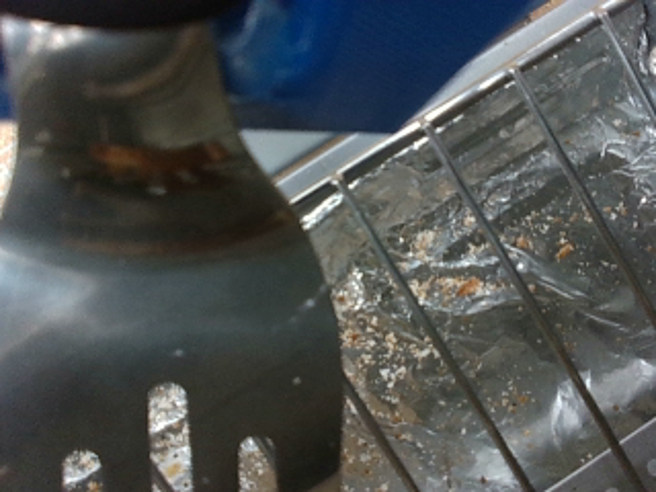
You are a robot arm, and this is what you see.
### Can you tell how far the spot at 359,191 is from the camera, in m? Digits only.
0.169

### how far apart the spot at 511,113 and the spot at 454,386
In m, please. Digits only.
0.078

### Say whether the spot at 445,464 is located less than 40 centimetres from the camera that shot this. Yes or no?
Yes

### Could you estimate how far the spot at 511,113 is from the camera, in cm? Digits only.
16.7

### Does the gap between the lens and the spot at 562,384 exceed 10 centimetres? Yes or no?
Yes

